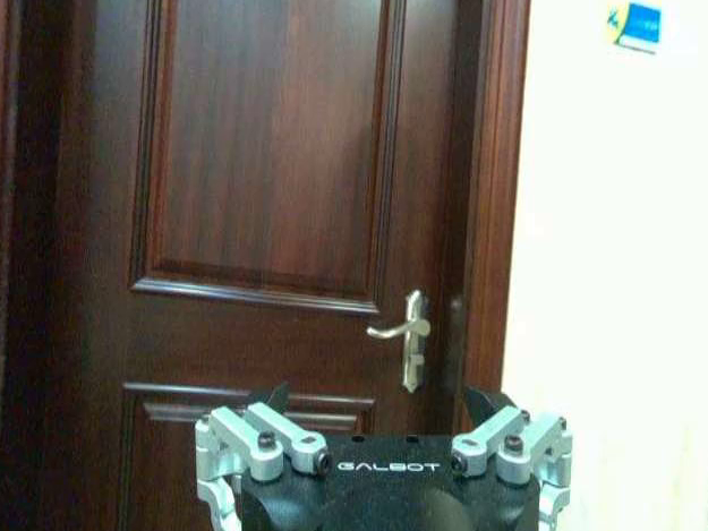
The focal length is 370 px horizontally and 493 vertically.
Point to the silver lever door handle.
(x=411, y=328)

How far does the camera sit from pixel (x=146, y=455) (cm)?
62.2cm.

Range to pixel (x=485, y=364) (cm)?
59.4cm.

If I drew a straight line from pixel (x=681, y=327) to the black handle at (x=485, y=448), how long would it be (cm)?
Can't see any black handle.

